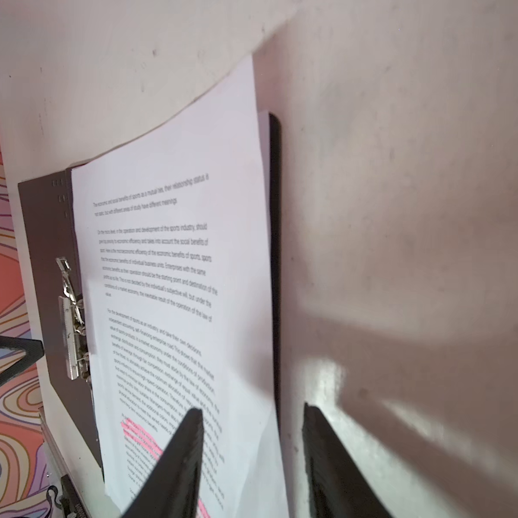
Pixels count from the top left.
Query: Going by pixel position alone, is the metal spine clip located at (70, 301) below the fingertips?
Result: No
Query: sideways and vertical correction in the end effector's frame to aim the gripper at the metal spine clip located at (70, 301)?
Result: 6.8 in left, 2.9 in down
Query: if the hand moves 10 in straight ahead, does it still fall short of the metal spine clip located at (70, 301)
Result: No
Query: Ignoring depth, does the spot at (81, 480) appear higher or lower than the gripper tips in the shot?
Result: Lower
